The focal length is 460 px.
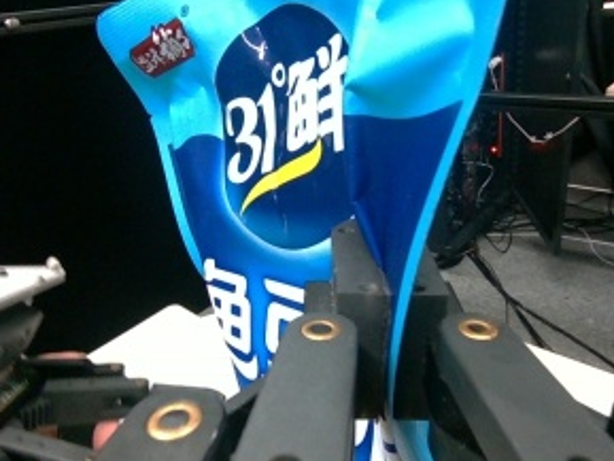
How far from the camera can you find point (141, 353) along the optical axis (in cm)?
47.3

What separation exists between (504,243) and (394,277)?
1924mm

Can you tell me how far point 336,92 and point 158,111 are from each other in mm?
86

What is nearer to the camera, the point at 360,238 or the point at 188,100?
the point at 360,238

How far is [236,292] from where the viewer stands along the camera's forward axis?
167 millimetres

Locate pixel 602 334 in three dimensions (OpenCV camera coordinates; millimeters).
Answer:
(876, 309, 1321)

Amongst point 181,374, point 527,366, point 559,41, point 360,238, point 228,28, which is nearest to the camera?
point 527,366

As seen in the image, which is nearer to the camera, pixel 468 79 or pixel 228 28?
pixel 468 79

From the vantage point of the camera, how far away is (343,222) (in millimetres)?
118

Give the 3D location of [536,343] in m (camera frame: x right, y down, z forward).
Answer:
(0.684, 0.335, 1.340)

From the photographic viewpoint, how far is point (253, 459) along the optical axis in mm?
48

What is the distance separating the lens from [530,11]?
5.303 ft

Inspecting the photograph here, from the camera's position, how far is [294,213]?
0.139 m

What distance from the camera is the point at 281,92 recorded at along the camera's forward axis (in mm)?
131

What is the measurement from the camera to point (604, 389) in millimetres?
424

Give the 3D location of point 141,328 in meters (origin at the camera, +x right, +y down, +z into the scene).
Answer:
(-0.166, 0.098, 0.474)

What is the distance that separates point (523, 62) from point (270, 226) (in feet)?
6.257

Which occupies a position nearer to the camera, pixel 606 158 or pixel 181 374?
pixel 181 374

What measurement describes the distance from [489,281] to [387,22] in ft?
5.525

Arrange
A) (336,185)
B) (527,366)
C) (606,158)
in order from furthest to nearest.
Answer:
(606,158), (336,185), (527,366)

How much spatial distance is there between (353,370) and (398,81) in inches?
1.87

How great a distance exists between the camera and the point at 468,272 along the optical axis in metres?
1.711

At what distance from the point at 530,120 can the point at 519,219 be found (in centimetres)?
53.2
